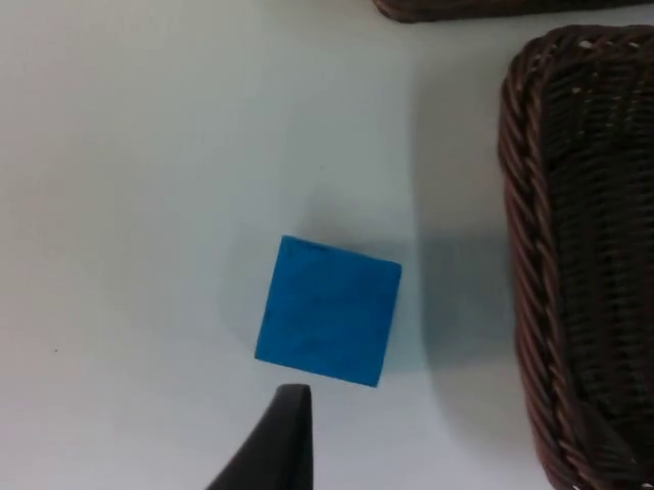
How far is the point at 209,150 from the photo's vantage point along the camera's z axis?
0.293 m

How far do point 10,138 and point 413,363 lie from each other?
0.208 metres

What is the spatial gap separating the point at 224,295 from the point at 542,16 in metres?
0.212

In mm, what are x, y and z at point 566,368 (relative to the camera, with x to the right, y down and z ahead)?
(87, 41, 234)

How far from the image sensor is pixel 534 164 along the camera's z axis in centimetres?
24.2

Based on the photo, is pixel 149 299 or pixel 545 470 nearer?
pixel 545 470

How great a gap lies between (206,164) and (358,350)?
11.7cm

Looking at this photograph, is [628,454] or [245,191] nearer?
[628,454]

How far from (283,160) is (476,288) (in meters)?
0.110

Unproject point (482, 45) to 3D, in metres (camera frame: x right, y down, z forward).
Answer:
(0.076, -0.106, 0.317)

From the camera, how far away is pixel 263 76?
0.302 meters

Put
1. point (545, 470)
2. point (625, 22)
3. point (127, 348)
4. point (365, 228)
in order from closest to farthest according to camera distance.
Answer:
point (545, 470)
point (127, 348)
point (365, 228)
point (625, 22)

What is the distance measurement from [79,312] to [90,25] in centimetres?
13.5

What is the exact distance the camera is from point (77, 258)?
0.913 ft

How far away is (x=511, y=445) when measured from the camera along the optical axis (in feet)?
0.943

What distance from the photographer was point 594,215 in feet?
0.975

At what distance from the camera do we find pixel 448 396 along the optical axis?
28.8cm

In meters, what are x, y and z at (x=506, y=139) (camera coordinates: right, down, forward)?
(0.069, -0.046, 0.248)

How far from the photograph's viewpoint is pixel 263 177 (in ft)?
0.965

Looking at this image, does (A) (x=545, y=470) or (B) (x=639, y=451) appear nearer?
(A) (x=545, y=470)

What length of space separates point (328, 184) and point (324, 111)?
0.118 ft

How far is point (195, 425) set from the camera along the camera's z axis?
27.3 cm

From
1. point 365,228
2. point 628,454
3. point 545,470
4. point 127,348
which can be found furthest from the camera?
point 365,228
